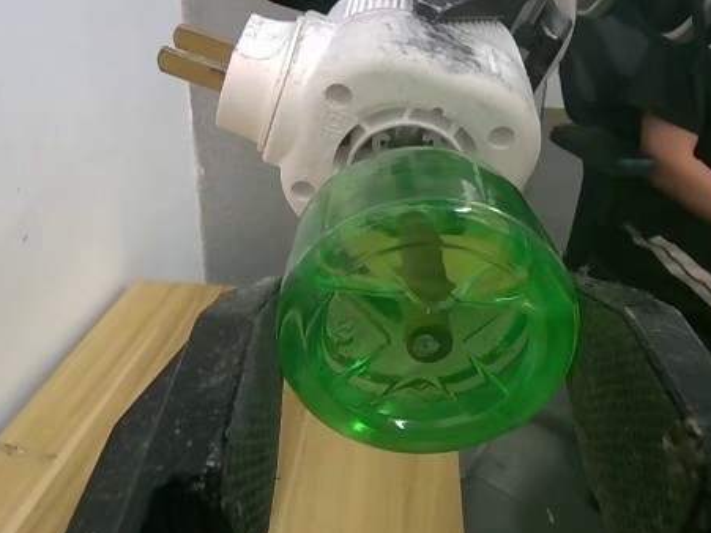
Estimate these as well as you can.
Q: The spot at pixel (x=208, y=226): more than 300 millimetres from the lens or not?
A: yes
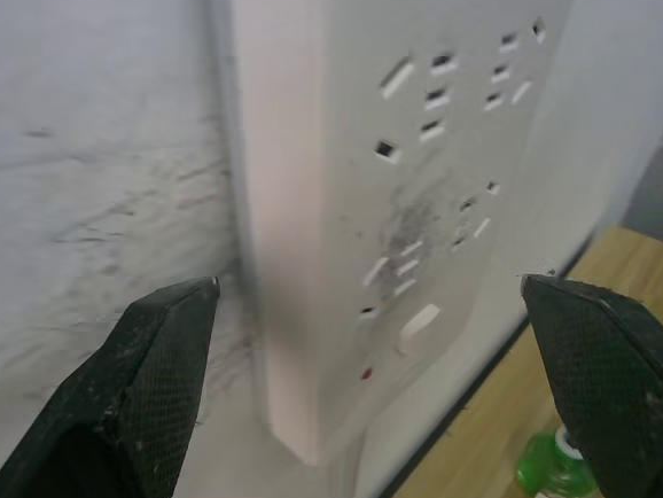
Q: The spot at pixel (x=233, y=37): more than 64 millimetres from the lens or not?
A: yes
